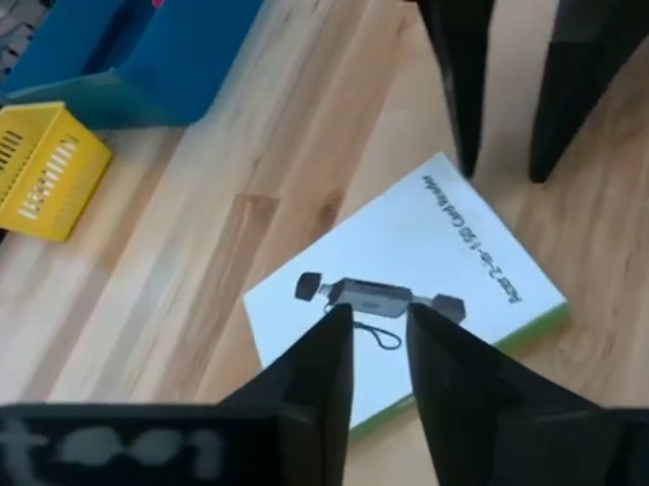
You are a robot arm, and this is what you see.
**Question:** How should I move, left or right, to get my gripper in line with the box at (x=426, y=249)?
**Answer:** Right.

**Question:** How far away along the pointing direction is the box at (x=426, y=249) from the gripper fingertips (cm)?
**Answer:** 7.3 cm.

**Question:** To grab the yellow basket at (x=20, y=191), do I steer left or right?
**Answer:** Left.

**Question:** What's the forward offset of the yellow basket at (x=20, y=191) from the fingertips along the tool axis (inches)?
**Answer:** 9.2 in.

